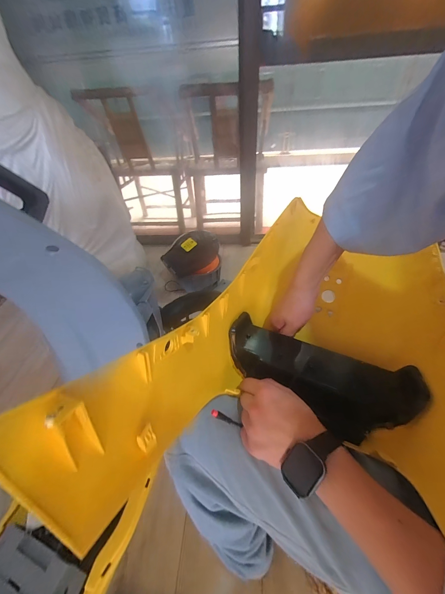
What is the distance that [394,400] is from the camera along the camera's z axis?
334 mm

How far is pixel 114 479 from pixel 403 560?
228 mm

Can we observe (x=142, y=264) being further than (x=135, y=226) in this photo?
No

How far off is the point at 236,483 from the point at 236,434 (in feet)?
0.192

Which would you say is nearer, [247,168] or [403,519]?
[403,519]

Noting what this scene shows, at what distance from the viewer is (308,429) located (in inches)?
11.60

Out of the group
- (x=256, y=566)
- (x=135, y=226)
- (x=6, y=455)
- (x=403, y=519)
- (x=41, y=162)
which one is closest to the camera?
(x=6, y=455)

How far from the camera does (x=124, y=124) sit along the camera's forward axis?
4.261 feet

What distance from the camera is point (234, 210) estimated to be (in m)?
2.087

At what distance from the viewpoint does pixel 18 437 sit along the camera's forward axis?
123 millimetres

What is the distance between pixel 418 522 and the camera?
0.220 meters

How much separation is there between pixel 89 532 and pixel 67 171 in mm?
1106

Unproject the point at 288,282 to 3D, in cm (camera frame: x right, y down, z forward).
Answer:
(13.5, -2.9, 51.1)

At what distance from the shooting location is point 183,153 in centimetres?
245.6

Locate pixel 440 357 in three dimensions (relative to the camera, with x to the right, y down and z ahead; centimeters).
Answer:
(29.0, 8.0, 33.2)

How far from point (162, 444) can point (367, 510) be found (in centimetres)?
19.2

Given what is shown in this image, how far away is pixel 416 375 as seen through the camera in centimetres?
35.4

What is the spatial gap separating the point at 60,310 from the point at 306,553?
0.500 meters

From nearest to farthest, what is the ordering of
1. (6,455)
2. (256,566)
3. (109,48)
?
(6,455)
(256,566)
(109,48)

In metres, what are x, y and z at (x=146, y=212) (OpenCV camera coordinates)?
(-0.571, -0.631, 1.877)

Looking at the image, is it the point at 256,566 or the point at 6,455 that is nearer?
the point at 6,455

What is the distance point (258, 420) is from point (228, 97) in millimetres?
1407

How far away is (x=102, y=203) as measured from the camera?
3.562ft
